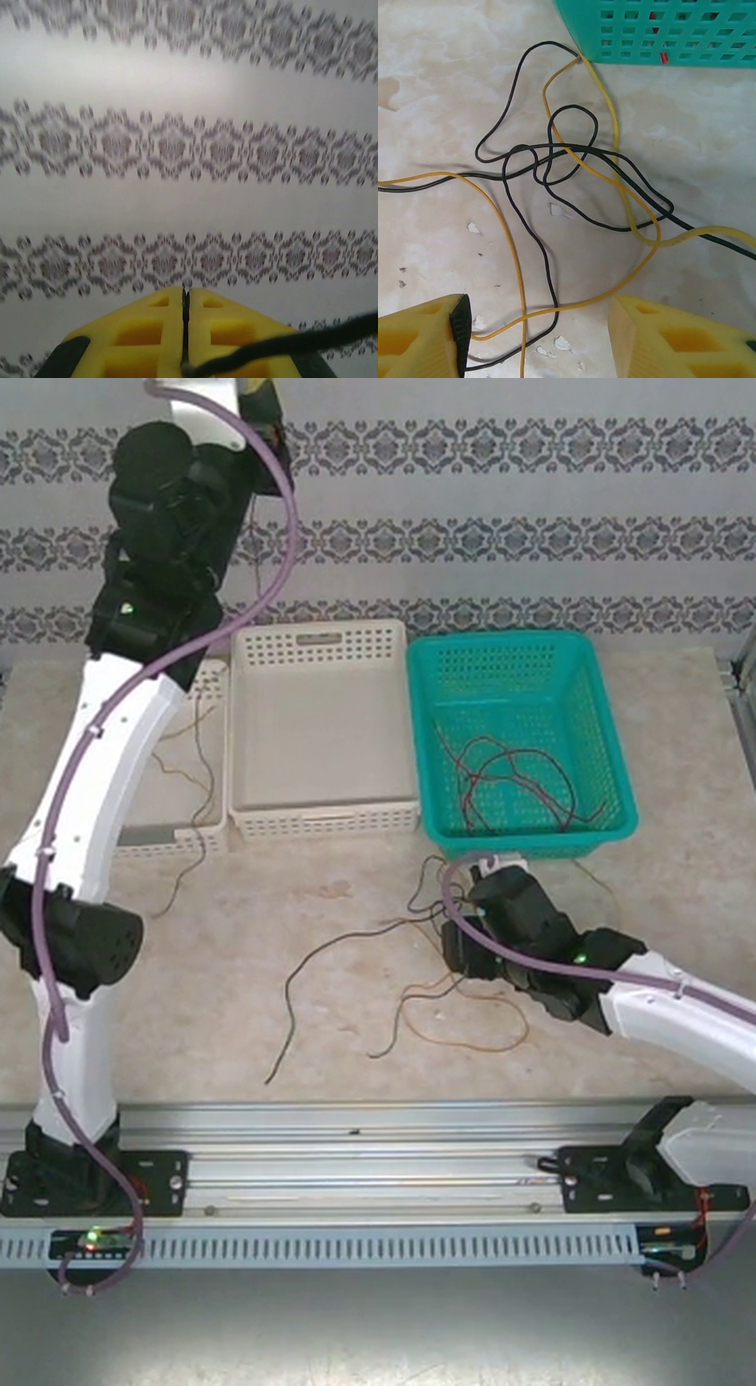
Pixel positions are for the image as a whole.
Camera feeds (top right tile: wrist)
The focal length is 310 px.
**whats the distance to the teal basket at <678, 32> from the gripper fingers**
about 14.1 cm

